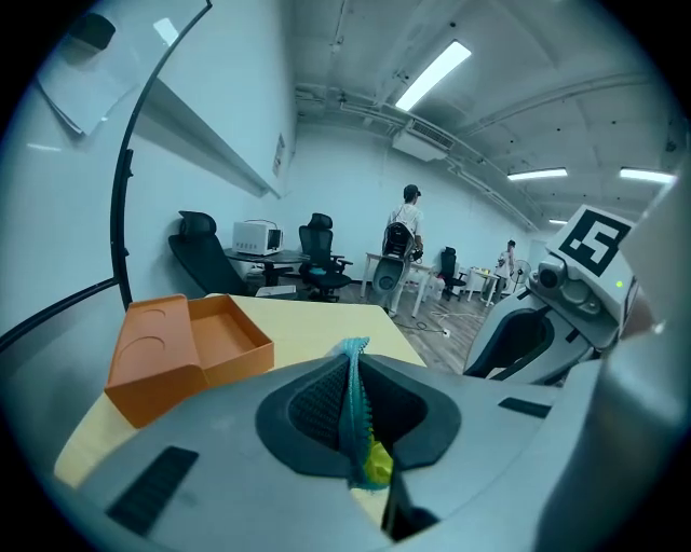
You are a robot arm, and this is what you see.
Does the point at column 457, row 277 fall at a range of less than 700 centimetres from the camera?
yes
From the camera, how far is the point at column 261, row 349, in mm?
230 millimetres
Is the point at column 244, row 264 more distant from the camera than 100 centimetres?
yes
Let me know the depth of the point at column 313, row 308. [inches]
19.6 inches
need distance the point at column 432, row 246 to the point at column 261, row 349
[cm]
382.8 centimetres
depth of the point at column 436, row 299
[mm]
3103 millimetres
